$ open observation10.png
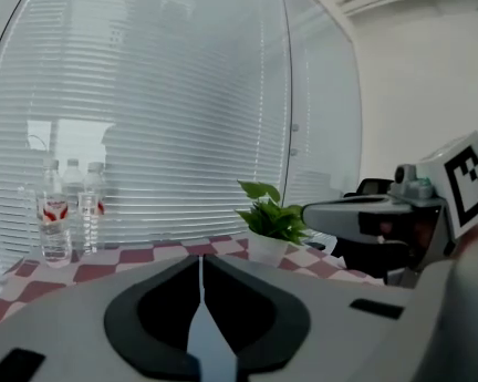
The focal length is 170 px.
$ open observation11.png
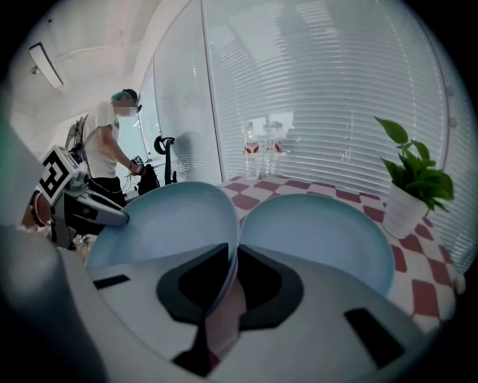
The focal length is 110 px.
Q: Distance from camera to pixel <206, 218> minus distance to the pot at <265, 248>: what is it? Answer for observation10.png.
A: around 17.1 cm
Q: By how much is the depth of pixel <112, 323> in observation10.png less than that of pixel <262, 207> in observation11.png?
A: 17.8 cm
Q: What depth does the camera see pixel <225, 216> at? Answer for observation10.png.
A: around 59.6 cm
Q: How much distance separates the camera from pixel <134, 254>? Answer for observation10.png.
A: around 35.7 cm
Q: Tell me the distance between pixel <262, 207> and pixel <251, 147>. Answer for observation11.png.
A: around 27.3 cm
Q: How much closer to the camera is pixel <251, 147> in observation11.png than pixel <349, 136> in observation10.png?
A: 76.5 cm
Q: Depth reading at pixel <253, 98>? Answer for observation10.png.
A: around 58.6 cm
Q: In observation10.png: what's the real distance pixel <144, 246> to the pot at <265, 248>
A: around 32.2 cm
